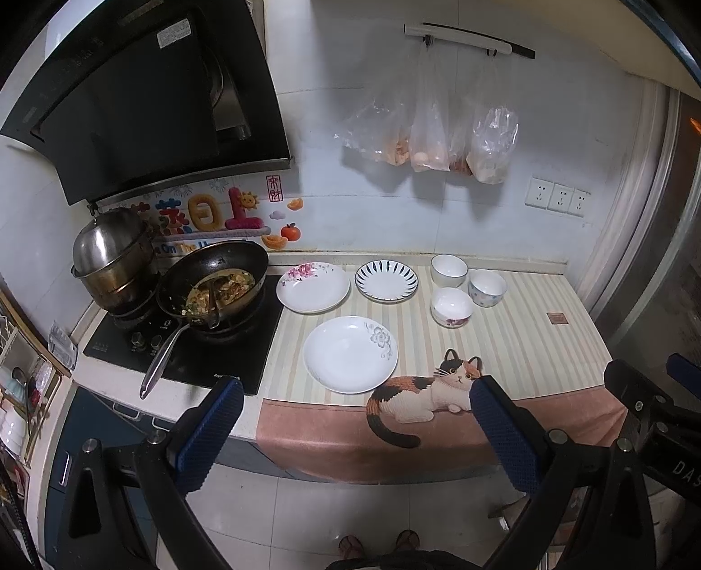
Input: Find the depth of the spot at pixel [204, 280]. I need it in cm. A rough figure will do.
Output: The spot at pixel [204, 280] sits about 72 cm away.
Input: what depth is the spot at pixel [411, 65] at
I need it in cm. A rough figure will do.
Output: Roughly 46 cm.
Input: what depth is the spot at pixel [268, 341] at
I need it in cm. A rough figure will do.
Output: 66 cm, roughly.
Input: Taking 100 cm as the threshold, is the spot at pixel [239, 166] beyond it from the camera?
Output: Nope
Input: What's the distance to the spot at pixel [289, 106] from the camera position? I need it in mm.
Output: Somewhere near 574 mm.
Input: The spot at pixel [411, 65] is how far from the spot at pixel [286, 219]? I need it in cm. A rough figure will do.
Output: Estimated: 55 cm.
